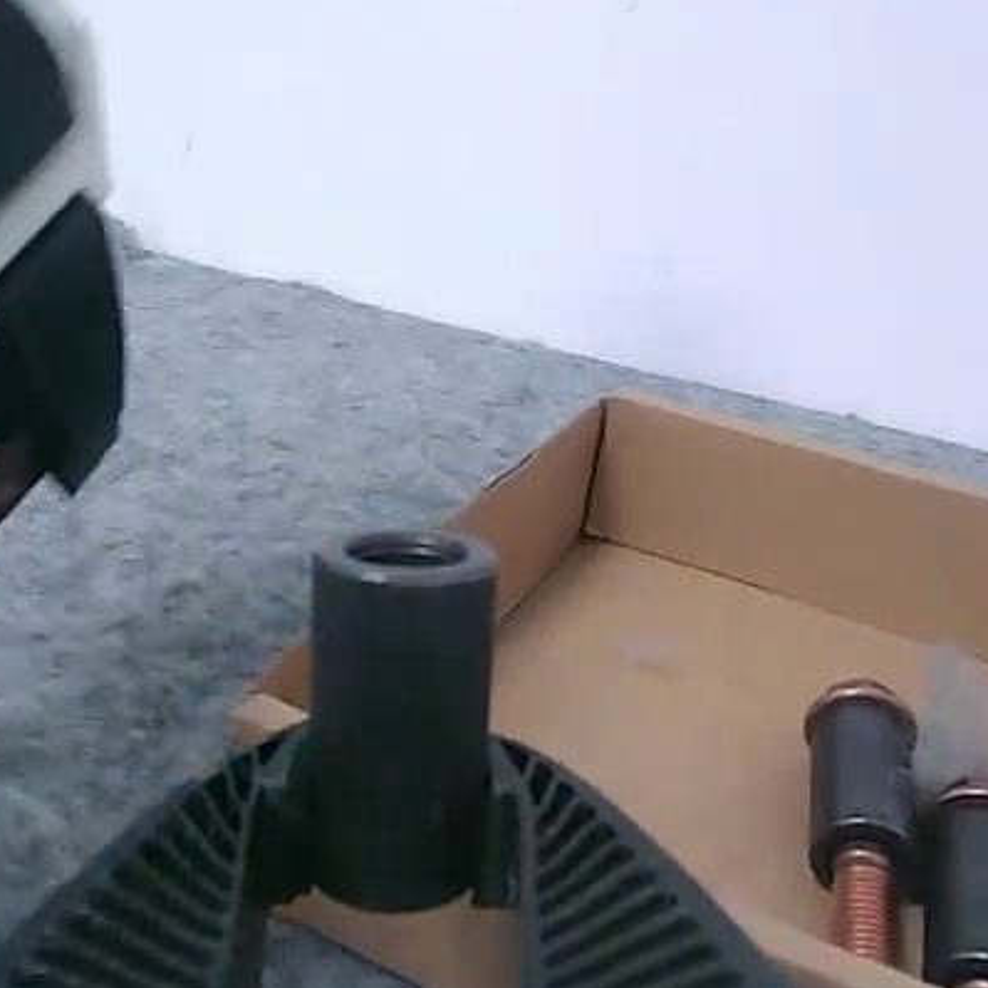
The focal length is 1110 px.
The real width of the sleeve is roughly two centimetres.
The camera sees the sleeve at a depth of eleven centimetres.
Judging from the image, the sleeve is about four centimetres long.
